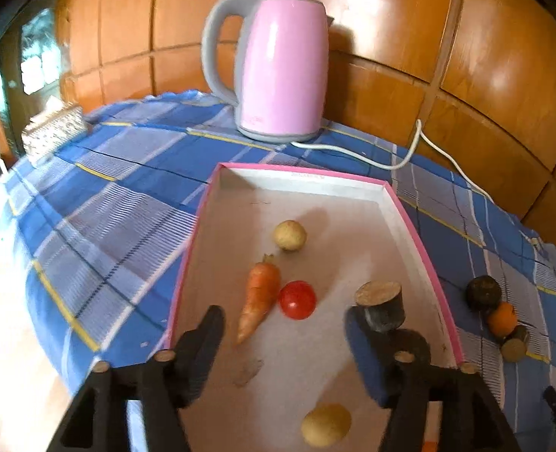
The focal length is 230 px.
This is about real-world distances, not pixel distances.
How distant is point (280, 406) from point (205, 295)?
0.09 meters

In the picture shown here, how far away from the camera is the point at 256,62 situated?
26.6 centimetres

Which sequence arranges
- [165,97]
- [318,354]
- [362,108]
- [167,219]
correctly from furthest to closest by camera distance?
1. [165,97]
2. [362,108]
3. [167,219]
4. [318,354]

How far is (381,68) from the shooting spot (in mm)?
357

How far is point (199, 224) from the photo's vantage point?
171 millimetres

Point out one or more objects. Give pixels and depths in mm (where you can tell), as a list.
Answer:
- pink-rimmed box (415,233): 191 mm
- small red tomato (297,300): 140 mm
- patterned box (54,129)
- pink kettle (278,66): 267 mm
- carrot (259,298): 145 mm

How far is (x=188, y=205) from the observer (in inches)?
9.08

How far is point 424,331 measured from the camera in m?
0.15

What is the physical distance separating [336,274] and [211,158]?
226mm

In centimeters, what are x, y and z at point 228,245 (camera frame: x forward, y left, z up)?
(19.2, 4.1, -1.6)

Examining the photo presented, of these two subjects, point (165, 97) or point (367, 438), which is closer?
point (367, 438)

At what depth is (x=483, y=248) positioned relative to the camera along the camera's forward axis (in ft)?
0.81

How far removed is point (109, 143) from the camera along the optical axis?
0.35 m

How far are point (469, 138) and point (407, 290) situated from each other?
0.42 meters

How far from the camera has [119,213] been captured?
0.21m

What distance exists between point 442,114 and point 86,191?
63.6 cm

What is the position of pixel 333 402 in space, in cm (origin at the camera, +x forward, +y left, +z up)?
(11.0, -3.4, -10.7)

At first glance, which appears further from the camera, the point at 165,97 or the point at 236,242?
the point at 165,97
